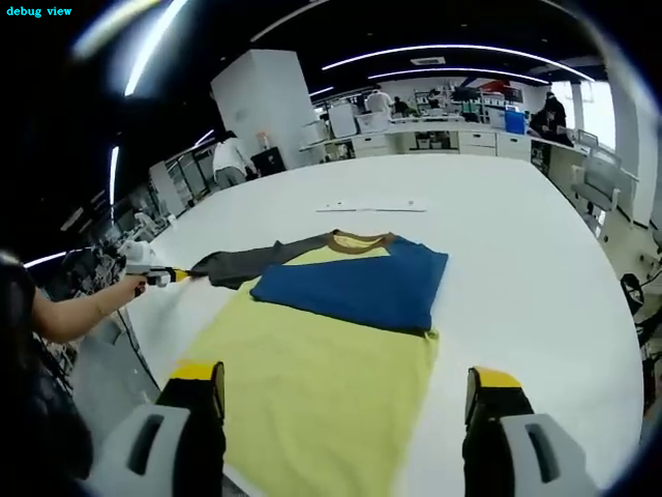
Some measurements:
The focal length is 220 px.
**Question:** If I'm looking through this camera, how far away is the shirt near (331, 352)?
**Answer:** About 24.7 cm

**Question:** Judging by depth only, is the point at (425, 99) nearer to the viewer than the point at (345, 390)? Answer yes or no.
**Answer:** No

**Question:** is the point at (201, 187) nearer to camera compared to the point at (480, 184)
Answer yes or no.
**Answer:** No

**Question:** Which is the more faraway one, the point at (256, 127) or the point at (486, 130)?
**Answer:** The point at (256, 127)

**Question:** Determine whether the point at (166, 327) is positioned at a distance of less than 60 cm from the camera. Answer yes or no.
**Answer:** Yes

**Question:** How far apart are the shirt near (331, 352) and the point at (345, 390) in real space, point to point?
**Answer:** About 5.4 cm

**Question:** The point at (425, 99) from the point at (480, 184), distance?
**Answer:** About 599.7 cm

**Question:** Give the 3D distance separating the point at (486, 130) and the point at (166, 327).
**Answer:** About 261.2 cm

